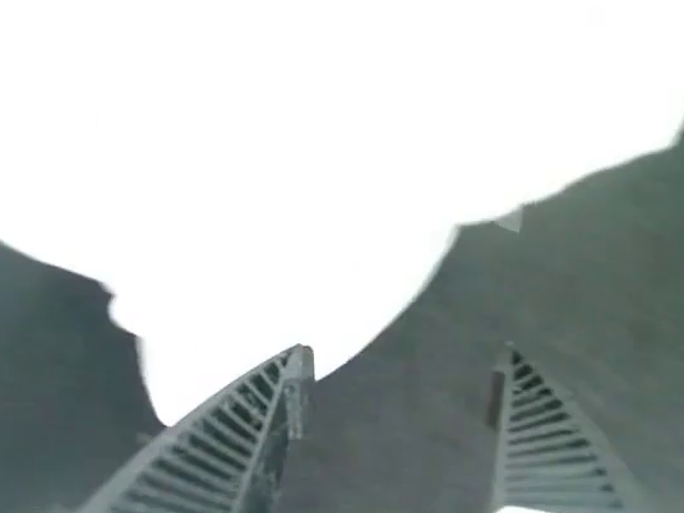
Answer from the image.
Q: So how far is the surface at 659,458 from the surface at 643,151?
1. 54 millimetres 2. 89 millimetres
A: 2. 89 millimetres
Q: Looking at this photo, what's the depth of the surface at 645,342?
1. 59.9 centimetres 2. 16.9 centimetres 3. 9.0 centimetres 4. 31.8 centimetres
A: 2. 16.9 centimetres
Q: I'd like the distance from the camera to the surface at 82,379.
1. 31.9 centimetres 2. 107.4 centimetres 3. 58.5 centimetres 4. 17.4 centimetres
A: 4. 17.4 centimetres
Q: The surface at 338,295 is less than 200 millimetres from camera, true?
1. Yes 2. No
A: 1. Yes
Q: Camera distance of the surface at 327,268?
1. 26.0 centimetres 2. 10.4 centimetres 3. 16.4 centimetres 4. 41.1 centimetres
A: 3. 16.4 centimetres
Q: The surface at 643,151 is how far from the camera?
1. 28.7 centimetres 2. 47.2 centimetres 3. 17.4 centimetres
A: 3. 17.4 centimetres
